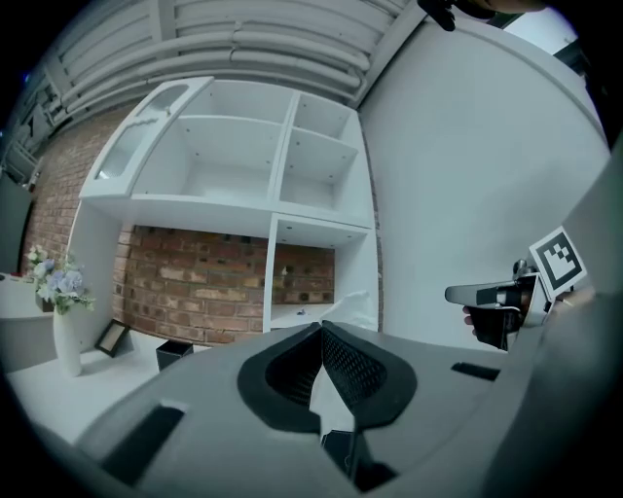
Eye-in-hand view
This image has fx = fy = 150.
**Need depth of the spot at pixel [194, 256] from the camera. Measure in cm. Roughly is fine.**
49

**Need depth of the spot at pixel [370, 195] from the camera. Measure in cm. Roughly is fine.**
44

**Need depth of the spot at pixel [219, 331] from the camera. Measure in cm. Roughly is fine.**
47

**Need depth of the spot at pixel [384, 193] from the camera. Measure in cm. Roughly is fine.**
79

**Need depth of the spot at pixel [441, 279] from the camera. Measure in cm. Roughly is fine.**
46

